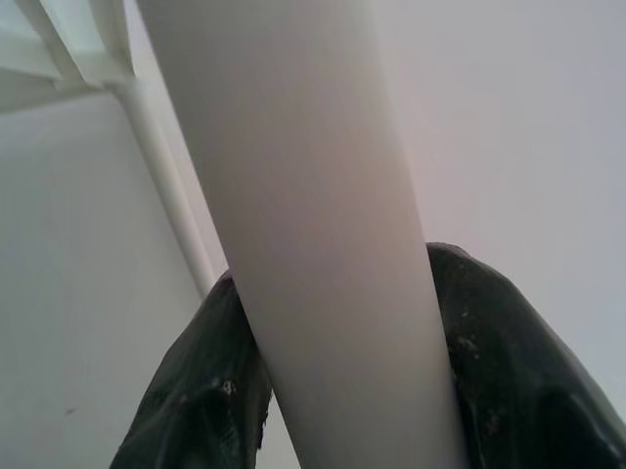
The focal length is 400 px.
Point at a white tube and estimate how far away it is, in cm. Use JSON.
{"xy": [275, 85], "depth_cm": 5.8}
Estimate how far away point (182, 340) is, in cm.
6.7
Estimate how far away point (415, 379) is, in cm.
6.4
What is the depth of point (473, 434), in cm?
6.1
